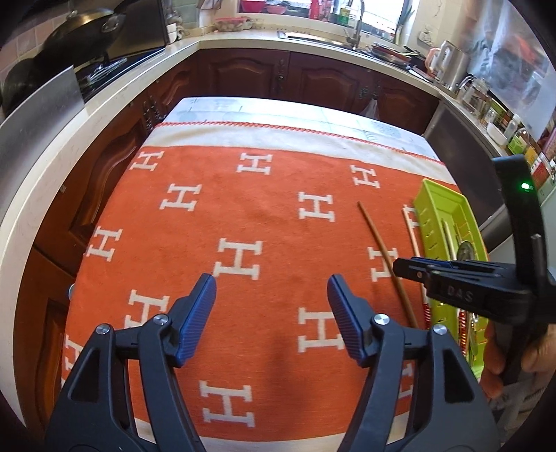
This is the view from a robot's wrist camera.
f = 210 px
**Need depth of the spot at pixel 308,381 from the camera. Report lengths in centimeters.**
Roughly 15.4 cm.

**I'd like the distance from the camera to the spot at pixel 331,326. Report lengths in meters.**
Roughly 0.187 m.

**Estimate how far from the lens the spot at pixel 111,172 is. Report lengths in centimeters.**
Roughly 32.1 cm.

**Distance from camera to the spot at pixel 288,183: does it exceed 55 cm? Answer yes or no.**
No.

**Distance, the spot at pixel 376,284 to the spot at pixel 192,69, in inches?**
Roughly 33.6 in.

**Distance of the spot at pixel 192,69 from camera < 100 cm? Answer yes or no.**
Yes.

